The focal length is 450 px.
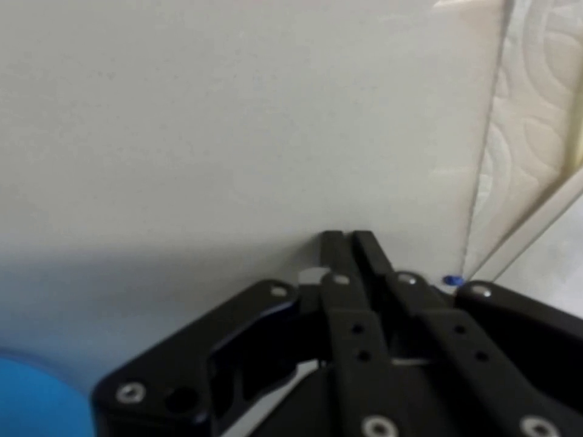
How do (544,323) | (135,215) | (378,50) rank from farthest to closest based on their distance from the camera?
(135,215)
(378,50)
(544,323)

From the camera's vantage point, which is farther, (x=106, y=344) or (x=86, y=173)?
(x=106, y=344)

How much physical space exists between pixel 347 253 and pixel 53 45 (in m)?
0.113

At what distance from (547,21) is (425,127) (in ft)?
0.148

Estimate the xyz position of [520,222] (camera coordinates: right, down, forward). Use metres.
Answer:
(0.085, 0.001, 0.172)

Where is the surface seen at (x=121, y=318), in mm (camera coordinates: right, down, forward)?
(-71, 42, 182)

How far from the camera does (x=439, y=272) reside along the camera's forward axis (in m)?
0.180

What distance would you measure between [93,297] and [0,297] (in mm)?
37

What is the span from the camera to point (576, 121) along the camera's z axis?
0.506 feet

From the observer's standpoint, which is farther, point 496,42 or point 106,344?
point 106,344

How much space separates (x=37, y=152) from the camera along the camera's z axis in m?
0.149

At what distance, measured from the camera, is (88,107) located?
143 millimetres

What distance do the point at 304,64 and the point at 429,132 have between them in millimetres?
48

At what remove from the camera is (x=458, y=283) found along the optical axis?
0.597 ft

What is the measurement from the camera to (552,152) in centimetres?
15.9

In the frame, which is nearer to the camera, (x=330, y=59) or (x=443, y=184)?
(x=330, y=59)

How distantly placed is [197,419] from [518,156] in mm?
136

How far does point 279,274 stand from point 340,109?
6.8 centimetres

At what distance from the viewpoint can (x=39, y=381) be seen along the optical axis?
0.178 metres

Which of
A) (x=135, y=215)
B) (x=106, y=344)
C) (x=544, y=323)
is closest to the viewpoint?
(x=544, y=323)

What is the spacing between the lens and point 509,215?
17.0 cm

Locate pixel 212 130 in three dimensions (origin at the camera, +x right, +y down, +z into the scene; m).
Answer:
(-0.027, -0.030, 0.149)

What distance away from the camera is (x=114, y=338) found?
0.187 m
